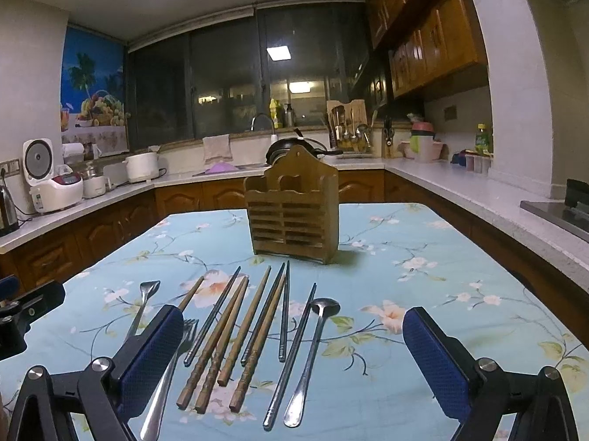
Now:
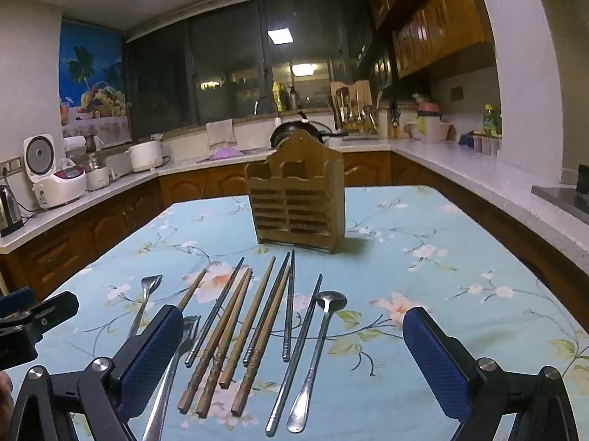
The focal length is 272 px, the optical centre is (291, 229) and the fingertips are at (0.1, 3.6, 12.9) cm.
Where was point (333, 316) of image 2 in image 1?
[327, 320]
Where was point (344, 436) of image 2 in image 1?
[339, 431]
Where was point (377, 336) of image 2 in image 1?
[369, 339]
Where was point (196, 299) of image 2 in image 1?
[193, 304]
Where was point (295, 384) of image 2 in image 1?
[291, 382]
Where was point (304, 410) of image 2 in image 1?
[300, 406]
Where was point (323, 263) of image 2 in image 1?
[317, 273]
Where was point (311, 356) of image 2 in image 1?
[306, 357]
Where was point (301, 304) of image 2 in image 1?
[296, 311]
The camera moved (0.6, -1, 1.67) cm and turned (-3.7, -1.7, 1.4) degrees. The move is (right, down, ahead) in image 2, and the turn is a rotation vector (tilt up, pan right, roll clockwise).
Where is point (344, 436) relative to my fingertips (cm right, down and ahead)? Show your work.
Match in image 1: (339, 431)
Lens distortion: too large to triangulate
Depth: about 14.8 cm
Right of the camera: about 3.8 cm
Down from the camera: about 14.7 cm
From the fingertips = (right, down, depth) - fingertips = (3.8, 14.7, 14.8) - (0.1, 3.6, 12.9) = (3.7, 11.1, 1.9) cm
Would the fingertips close on that exact spot? no
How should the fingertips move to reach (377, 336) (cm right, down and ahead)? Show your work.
Match in image 1: (369, 339)
Lens distortion: large, but it has little effect on this depth
Corrected for the turn = (369, 339) rotated by (3.7, 1.7, -1.4) degrees = (378, 318)
Shift in y = 318 - 336 = -18 px
Pixels from centre = 318 - 229 = 89 px
Depth = (focal length * move down - pixels from centre * move ahead) / shift = (272 * (-1) - 89 * 1.67) / (-18) = (-272 - 148.63) / (-18) = -420.63 / (-18) = 23.4 cm
Right of the camera: about 8.2 cm
Down from the camera: about 10.1 cm
From the fingertips = (right, down, depth) - fingertips = (8.2, 10.1, 23.4) - (0.1, 3.6, 12.9) = (8.1, 6.5, 10.5) cm
Would the fingertips close on that exact spot? no
